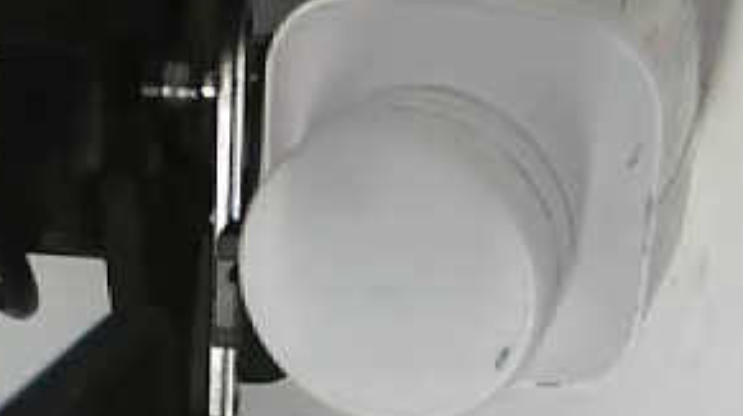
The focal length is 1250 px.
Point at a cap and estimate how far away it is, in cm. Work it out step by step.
Position in the image: (402, 253)
Endpoints: (292, 378), (530, 140)
Size in pixels = √((530 − 292)² + (378 − 140)²) = 337 px
Actual size ≈ 4.4 cm
Depth = focal length × actual size ÷ size in pixels = 1250 × 4.4 ÷ 337 = 16.3 cm
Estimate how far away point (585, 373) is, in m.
0.185
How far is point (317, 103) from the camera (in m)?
0.182
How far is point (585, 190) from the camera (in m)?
0.173
